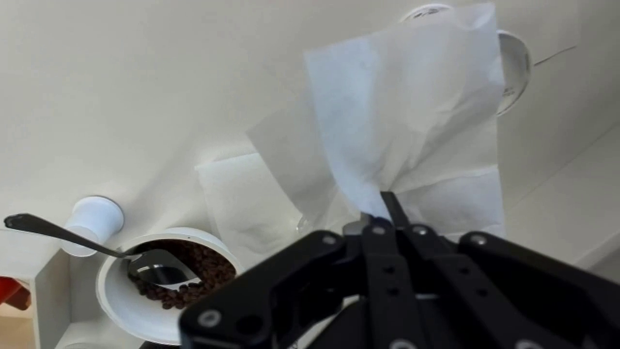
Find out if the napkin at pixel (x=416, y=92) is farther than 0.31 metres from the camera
Nope.
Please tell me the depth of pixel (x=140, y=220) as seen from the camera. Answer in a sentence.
It's roughly 0.394 metres from the lens.
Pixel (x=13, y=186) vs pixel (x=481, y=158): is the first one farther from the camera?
Yep.
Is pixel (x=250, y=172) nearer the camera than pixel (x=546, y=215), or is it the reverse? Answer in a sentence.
Pretty sure it's pixel (x=250, y=172).
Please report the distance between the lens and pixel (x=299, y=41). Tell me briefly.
0.326 metres or so.
